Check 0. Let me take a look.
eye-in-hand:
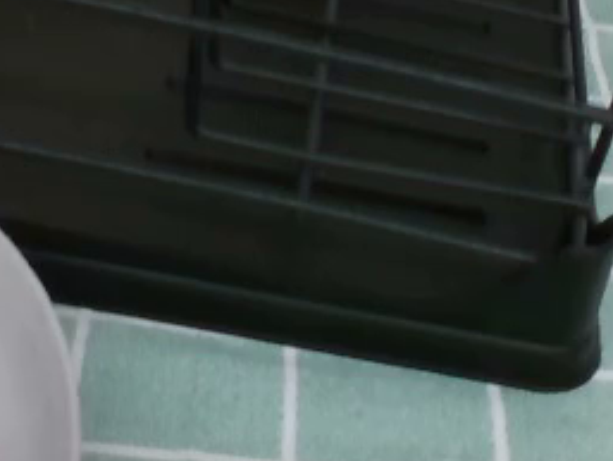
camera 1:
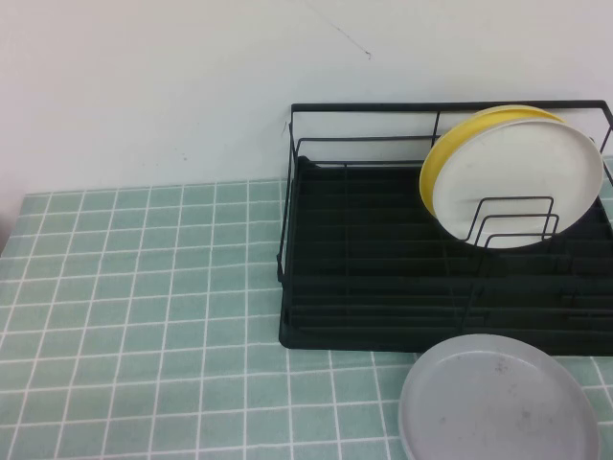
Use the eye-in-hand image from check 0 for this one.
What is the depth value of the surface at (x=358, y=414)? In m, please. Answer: Approximately 0.344 meters
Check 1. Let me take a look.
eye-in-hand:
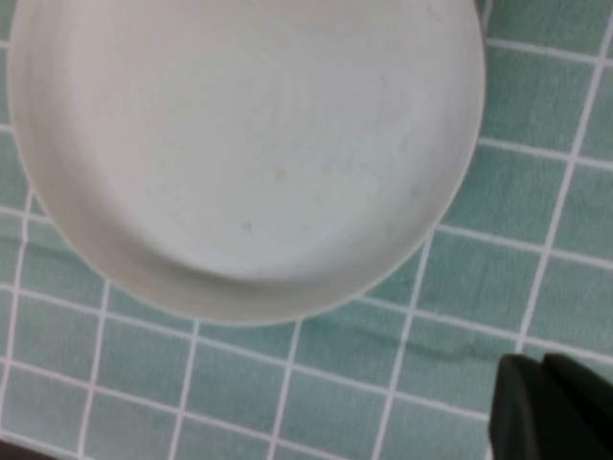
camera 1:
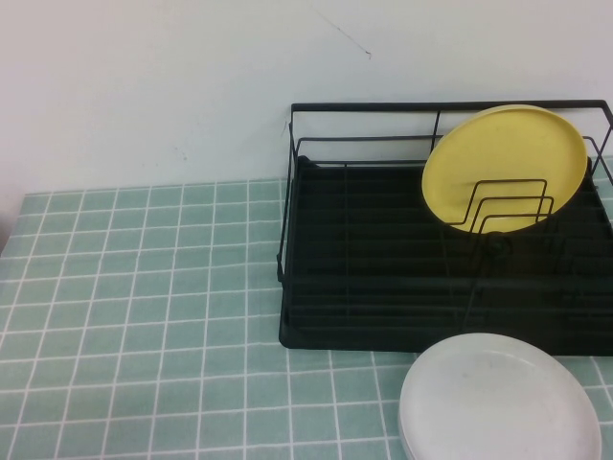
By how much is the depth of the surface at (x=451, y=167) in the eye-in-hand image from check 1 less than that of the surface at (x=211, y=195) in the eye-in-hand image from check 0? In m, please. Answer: 0.110 meters
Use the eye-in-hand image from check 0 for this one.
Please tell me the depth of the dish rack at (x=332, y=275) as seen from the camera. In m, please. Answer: Approximately 0.353 meters
